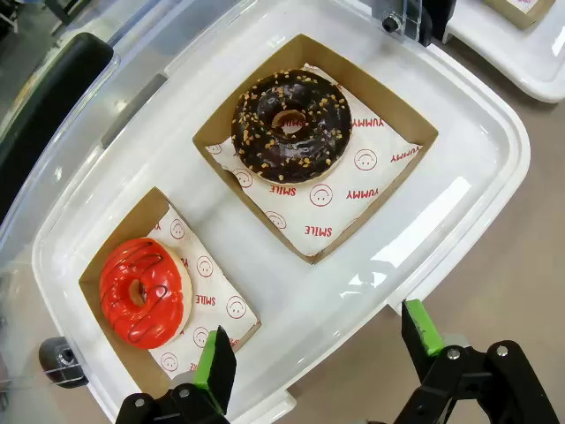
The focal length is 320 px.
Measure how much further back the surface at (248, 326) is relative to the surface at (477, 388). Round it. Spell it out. Seven inches
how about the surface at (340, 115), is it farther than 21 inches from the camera No
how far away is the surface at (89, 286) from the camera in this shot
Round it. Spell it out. Ten inches
